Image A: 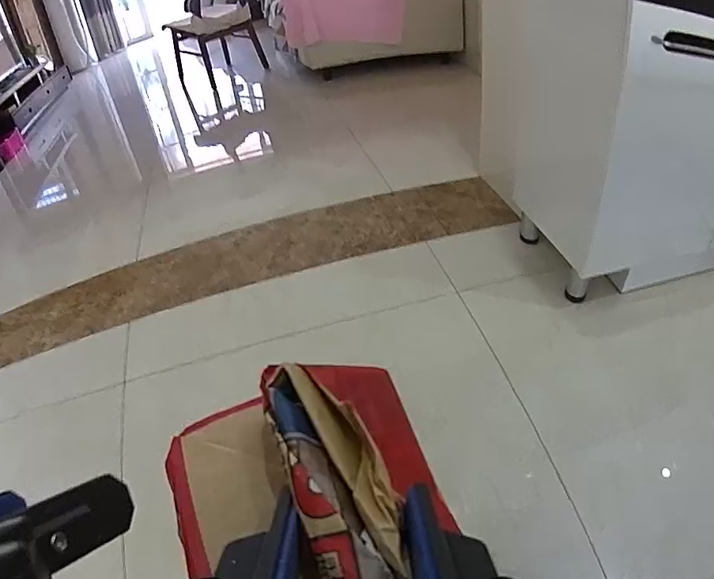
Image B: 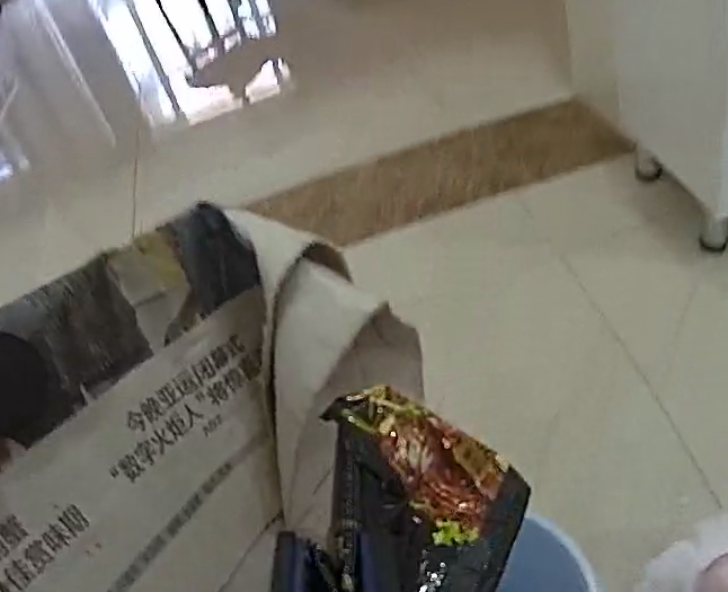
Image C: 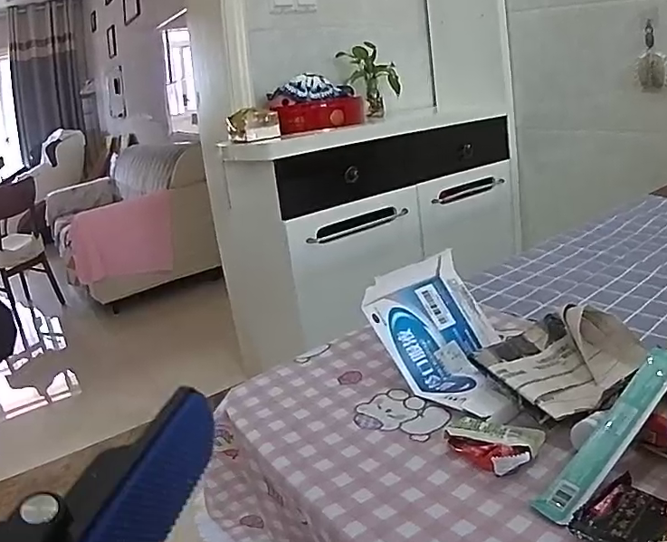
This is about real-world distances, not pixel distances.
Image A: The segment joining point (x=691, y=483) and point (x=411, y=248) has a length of 85 centimetres.
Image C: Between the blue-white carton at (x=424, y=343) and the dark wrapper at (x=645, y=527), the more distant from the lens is the blue-white carton.
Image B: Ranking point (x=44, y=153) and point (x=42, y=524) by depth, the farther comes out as point (x=44, y=153).
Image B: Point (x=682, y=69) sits 97 centimetres from the camera.
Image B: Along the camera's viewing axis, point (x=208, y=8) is 265 centimetres out.
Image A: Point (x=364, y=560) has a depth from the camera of 9 centimetres.
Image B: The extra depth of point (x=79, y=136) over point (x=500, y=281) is 91 centimetres.
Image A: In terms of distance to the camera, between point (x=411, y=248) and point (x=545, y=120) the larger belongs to point (x=411, y=248).
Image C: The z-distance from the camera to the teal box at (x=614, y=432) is 33 centimetres.
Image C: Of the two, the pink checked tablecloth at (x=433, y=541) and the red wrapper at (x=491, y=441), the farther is the red wrapper.
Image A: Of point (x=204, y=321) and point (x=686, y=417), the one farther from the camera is point (x=204, y=321).
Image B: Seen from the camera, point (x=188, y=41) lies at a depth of 243 centimetres.
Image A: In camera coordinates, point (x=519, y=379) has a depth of 91 centimetres.
